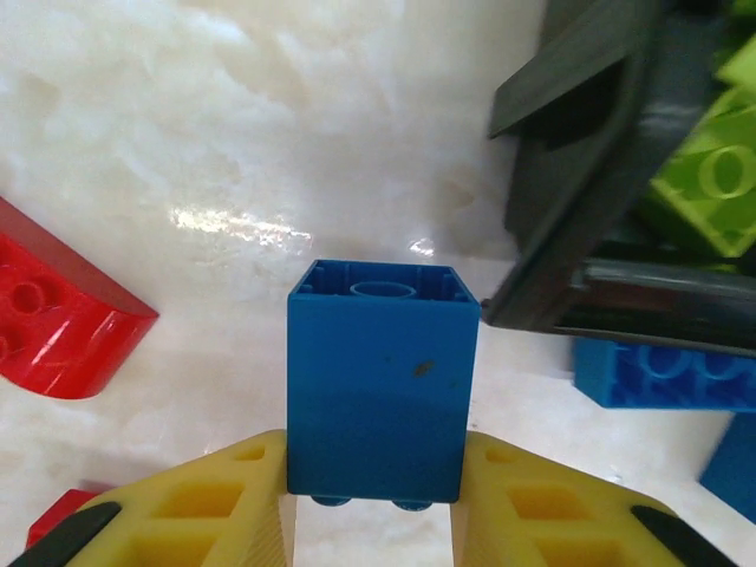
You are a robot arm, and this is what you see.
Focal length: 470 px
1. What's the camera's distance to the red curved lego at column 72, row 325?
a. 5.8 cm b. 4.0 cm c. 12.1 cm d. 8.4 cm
c. 12.1 cm
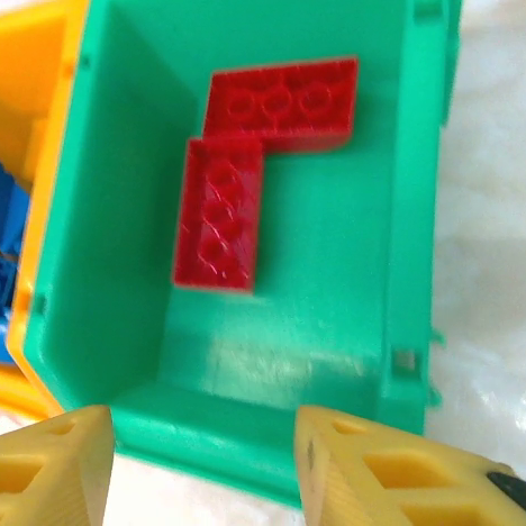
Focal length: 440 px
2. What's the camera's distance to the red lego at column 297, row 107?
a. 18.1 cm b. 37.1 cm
a. 18.1 cm
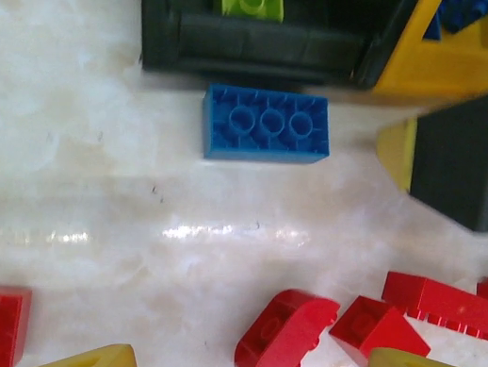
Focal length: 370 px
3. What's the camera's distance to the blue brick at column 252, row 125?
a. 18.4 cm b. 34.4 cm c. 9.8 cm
a. 18.4 cm
